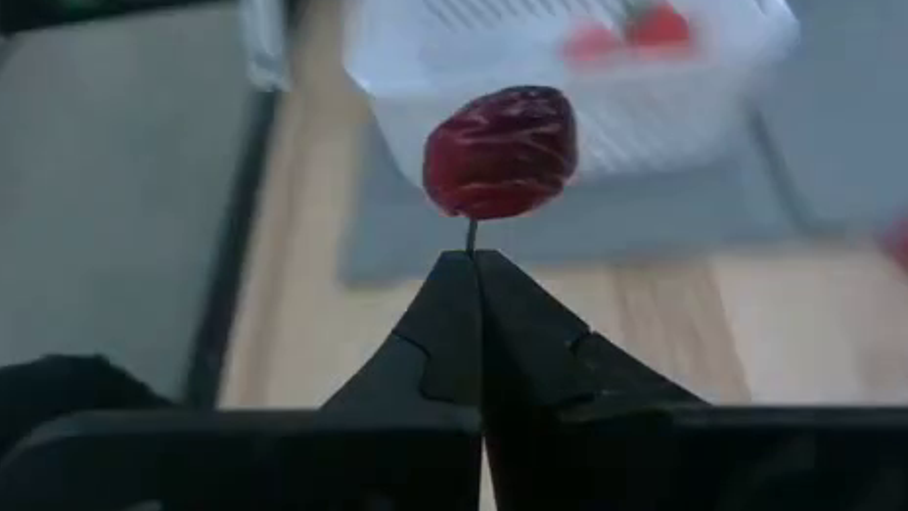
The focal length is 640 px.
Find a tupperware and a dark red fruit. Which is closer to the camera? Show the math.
Tupperware: at (566, 16), depth ≈ 40.5 cm
Dark red fruit: at (503, 151), depth ≈ 10.9 cm
Depths: 10.9 < 40.5
Closer to the camera: dark red fruit
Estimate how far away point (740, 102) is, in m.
0.287
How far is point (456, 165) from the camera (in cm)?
11.0
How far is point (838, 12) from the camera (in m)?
0.372
